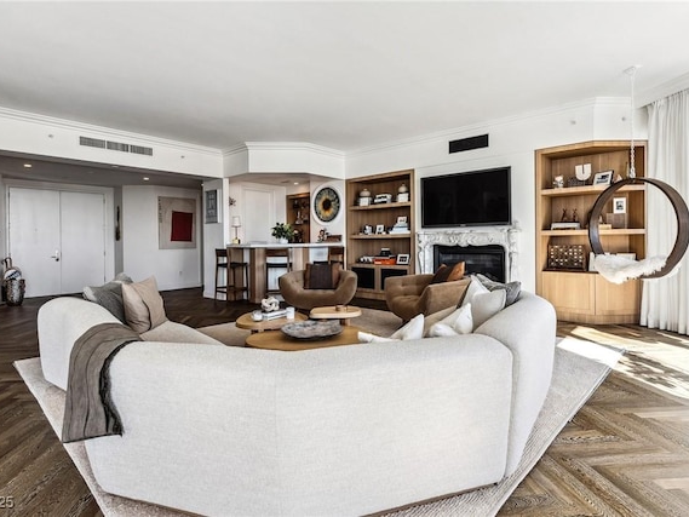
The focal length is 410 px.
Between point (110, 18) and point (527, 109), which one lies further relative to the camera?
point (527, 109)

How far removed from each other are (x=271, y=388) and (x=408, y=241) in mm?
6221

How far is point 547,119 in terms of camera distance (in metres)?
5.33

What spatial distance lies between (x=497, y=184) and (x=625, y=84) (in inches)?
70.1

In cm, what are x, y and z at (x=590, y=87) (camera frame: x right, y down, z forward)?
(271, -189, 459)

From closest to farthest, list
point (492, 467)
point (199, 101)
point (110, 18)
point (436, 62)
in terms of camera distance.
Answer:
point (492, 467), point (110, 18), point (436, 62), point (199, 101)

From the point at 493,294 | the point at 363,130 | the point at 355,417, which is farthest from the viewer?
the point at 363,130

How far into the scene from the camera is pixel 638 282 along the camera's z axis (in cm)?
503

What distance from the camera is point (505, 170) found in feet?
18.7

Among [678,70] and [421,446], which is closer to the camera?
[421,446]

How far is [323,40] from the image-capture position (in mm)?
3337

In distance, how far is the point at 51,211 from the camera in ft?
26.2

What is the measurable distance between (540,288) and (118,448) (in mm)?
5290

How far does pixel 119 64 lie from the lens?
367cm

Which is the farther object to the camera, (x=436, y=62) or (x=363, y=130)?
(x=363, y=130)

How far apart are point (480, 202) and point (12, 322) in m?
6.67

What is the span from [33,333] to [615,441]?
574 cm

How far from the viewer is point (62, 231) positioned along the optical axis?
813cm

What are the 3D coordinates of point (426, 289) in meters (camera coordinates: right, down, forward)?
(0.79, 0.30, 3.93)

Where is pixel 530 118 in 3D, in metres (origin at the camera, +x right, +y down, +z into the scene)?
(2.46, -1.86, 5.47)

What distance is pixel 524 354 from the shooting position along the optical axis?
172 cm

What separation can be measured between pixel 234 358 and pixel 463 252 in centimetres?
536

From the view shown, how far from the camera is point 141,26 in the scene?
120 inches
